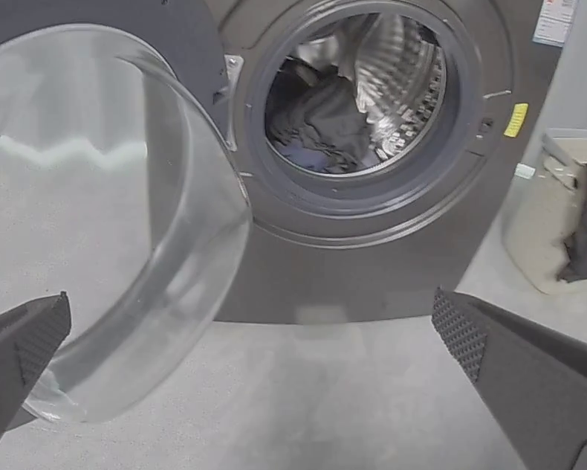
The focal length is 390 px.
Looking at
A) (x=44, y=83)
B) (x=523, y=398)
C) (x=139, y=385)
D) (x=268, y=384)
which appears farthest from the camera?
(x=268, y=384)

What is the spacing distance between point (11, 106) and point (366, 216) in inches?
20.45

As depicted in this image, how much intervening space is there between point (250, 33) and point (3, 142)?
0.312 meters

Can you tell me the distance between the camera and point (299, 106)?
69.1cm

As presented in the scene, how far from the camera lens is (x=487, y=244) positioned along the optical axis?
3.562 feet

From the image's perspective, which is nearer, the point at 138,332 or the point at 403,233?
the point at 138,332

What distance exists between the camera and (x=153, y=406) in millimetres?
631

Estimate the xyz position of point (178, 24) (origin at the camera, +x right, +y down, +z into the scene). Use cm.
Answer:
(-9.6, -17.3, 28.0)

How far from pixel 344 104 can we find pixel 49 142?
0.563 meters

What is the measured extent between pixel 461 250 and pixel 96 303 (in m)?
0.611

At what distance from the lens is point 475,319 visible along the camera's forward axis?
96mm

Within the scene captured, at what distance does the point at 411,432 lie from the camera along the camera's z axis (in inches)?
26.63

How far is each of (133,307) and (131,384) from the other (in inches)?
3.47

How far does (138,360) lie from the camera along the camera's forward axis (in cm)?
35.0

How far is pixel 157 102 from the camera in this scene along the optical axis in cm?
29.6

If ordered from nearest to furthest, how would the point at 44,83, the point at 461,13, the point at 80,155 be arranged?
the point at 44,83 < the point at 80,155 < the point at 461,13

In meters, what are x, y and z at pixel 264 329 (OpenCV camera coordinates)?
(-0.054, 0.188, 0.788)

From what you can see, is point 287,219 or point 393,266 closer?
point 287,219

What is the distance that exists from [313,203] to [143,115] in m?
0.338

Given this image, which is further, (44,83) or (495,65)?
(495,65)

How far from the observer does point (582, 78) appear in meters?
1.176

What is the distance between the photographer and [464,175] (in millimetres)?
600

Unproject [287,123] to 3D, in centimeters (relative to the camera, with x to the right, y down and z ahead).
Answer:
(-1.0, -20.1, 68.9)
